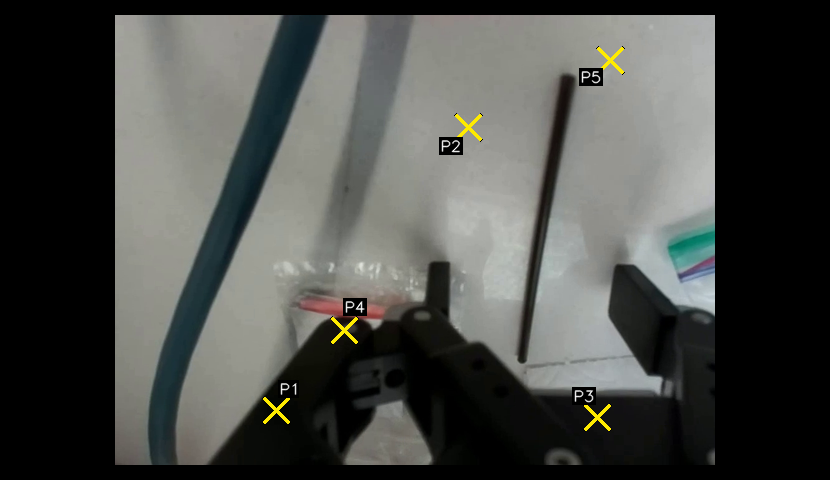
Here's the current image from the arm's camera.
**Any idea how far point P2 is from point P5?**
roughly 41 mm

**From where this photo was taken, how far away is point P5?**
Approximately 118 mm.

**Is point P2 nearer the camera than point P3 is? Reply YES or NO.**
NO

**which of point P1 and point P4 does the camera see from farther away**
Point P4 is further.

